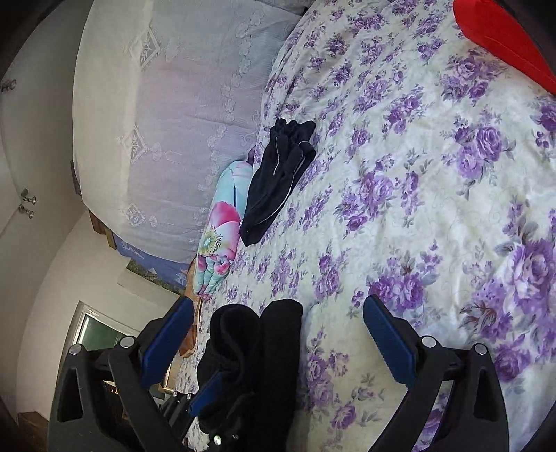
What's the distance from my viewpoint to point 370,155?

19.3 centimeters

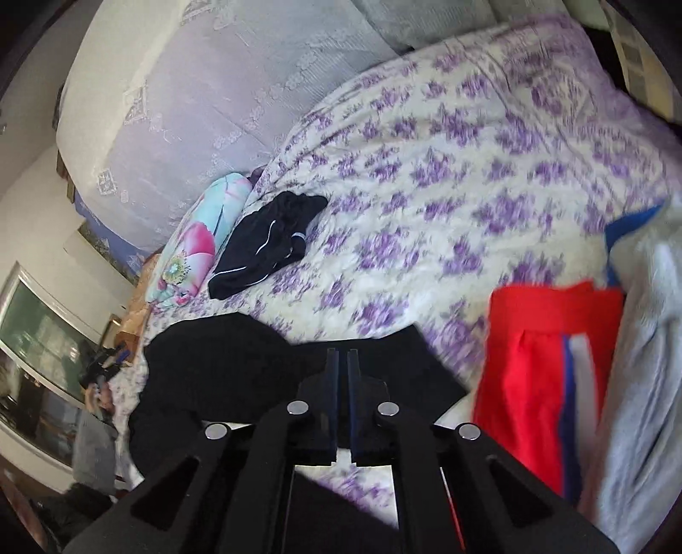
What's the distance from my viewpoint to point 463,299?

22.2 centimeters

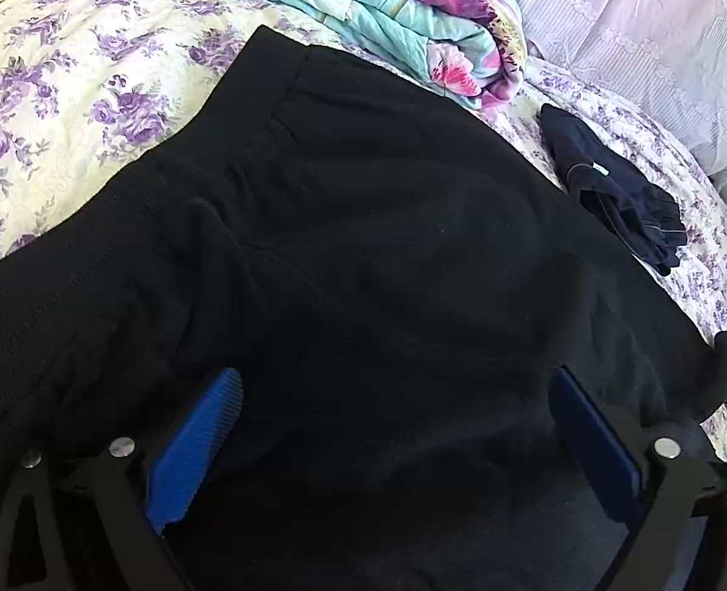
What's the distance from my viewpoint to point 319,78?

18.4 centimeters

